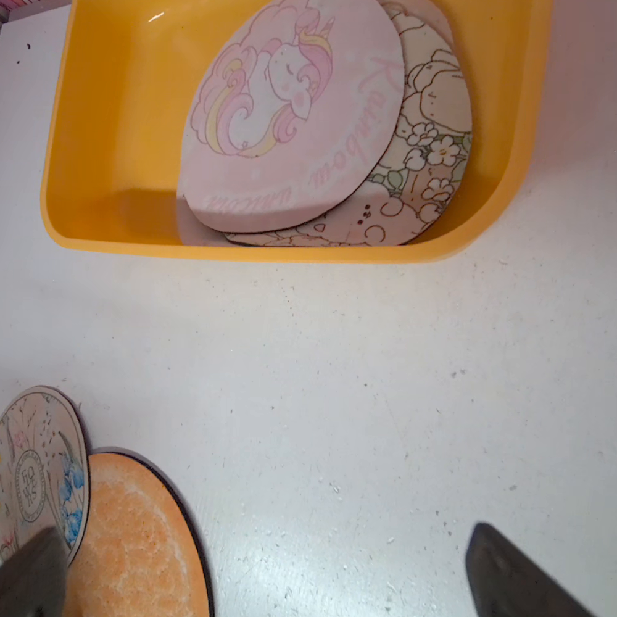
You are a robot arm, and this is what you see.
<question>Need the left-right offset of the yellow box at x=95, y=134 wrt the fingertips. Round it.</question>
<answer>About 0.16 m to the left.</answer>
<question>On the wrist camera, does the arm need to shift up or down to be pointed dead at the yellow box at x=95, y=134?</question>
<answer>Shift up, then it points at the yellow box at x=95, y=134.</answer>
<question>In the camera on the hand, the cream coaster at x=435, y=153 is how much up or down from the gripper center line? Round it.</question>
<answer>Around 0.06 m up, I think.</answer>
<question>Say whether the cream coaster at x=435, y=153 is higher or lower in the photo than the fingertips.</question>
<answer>In the photo, the cream coaster at x=435, y=153 appears higher than the fingertips.</answer>
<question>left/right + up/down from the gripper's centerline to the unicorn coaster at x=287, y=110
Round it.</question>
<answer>0.01 m to the right and 0.08 m up, then it's aligned.</answer>
